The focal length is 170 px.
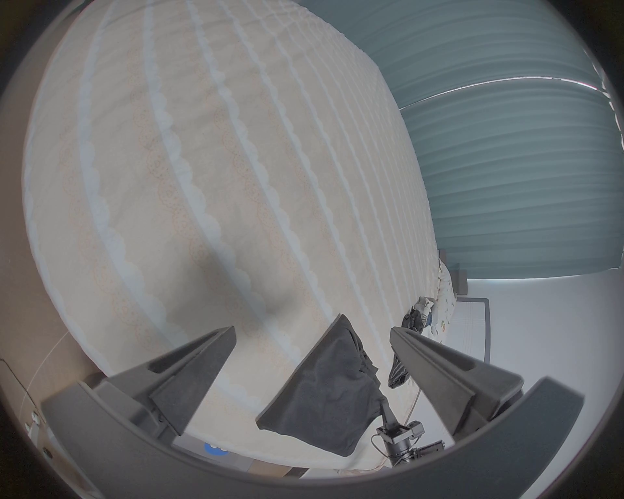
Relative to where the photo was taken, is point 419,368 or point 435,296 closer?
point 419,368

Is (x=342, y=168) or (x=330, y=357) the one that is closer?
(x=330, y=357)

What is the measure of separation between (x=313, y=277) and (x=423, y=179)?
4.987ft

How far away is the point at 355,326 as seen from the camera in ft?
0.936

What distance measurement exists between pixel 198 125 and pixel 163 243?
0.385 ft

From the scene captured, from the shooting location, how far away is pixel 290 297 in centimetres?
19.1

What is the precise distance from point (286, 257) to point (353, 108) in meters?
0.417

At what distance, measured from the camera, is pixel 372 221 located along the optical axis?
34.4 cm

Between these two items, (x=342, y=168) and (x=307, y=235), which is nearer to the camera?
(x=307, y=235)

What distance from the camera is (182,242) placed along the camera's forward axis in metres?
0.118

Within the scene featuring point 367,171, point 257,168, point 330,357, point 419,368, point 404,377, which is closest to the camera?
point 419,368

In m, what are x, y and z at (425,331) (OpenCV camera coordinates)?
(0.382, 0.274, 0.465)

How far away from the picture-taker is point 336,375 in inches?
8.69

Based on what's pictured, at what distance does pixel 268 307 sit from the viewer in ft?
0.560

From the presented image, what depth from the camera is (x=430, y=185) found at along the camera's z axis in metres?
1.206

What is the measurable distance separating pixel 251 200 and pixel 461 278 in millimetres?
1963

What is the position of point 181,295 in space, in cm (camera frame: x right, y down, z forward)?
(-10.6, 3.8, 11.4)

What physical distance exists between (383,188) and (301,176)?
283mm

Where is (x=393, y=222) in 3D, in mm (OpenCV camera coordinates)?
(228, -76, 437)

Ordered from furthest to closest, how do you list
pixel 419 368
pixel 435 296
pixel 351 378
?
pixel 435 296
pixel 351 378
pixel 419 368

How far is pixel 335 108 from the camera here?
0.284m

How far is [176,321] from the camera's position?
10.8 centimetres

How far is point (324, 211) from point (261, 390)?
0.243 m
